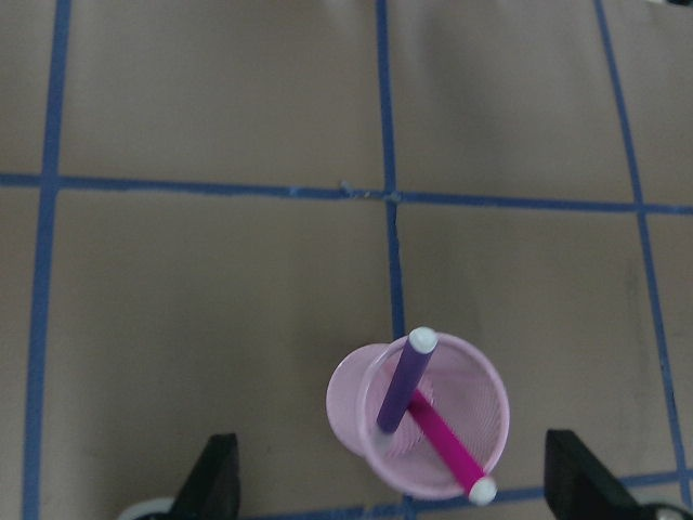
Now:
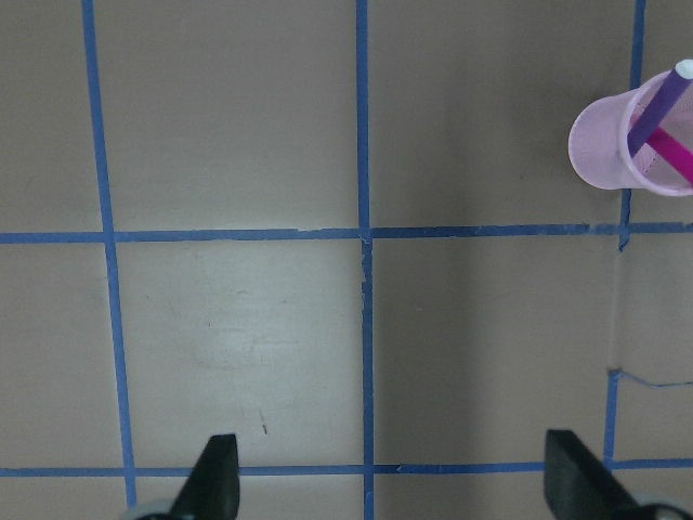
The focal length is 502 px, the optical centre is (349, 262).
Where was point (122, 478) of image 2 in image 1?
out of view
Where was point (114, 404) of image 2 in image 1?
out of view
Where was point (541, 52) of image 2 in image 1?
[288, 291]
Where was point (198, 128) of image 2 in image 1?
out of view
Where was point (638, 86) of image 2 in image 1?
[403, 329]
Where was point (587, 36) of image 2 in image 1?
[340, 273]
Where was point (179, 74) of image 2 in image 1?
out of view
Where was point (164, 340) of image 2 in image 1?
out of view
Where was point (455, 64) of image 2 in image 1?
[178, 304]
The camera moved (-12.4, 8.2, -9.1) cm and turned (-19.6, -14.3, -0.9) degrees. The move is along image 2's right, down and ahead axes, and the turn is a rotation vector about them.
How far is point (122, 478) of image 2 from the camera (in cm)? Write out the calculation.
In image 1: out of view, so can't triangulate
Depth by eye ≈ 51.1 cm
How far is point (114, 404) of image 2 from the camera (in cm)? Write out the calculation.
In image 1: out of view, so can't triangulate
Depth by eye ≈ 49.9 cm
